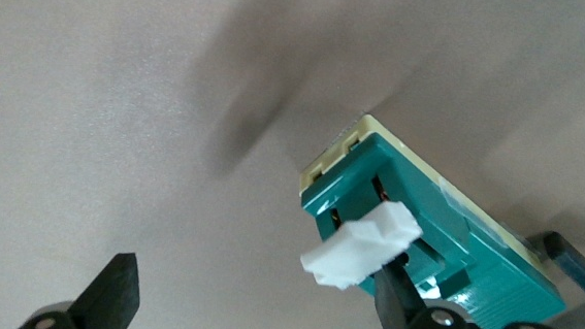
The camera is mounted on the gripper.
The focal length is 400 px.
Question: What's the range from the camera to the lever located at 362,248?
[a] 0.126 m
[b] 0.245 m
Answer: [a] 0.126 m

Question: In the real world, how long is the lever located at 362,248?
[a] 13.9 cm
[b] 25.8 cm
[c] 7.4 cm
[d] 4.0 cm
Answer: [d] 4.0 cm

